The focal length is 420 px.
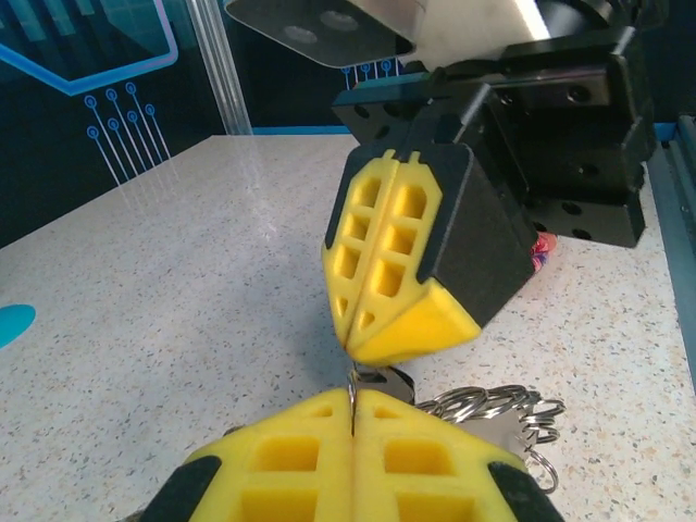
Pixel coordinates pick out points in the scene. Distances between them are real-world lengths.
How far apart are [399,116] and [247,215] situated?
0.377 metres

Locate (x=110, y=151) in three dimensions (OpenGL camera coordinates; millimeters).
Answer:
(-365, 167, -644)

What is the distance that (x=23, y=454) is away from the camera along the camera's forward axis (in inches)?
10.30

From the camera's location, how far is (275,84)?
0.783 m

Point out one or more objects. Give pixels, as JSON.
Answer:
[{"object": "keyring", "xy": [496, 411]}]

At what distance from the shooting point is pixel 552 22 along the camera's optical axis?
0.126 meters

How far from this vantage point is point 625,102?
10.6cm

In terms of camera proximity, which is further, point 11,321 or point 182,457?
point 11,321

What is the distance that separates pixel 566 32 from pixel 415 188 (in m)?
0.068

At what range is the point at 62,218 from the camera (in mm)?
586

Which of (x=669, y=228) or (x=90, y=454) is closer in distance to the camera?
(x=90, y=454)

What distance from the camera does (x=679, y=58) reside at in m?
0.515

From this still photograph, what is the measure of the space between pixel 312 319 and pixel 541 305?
0.167 metres

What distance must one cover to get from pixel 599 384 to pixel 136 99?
72.7 cm

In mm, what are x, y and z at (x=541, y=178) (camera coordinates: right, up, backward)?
(62, 26, -136)

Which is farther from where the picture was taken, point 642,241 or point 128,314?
point 128,314

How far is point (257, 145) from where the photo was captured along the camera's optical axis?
28.40 inches

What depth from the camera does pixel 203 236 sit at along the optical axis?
47.1 cm
